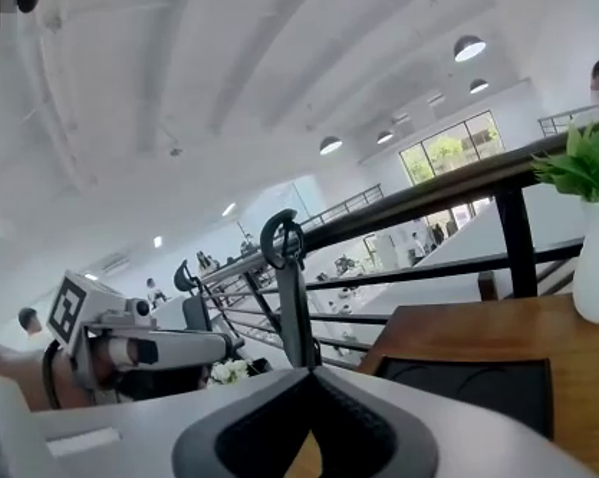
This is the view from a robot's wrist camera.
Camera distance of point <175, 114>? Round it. 336 cm.
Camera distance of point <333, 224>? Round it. 72 cm.
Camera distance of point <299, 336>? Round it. 51 cm.
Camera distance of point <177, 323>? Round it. 154 cm.
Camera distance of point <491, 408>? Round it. 15 cm.
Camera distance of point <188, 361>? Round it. 15 cm.
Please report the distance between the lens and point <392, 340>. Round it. 44 cm.
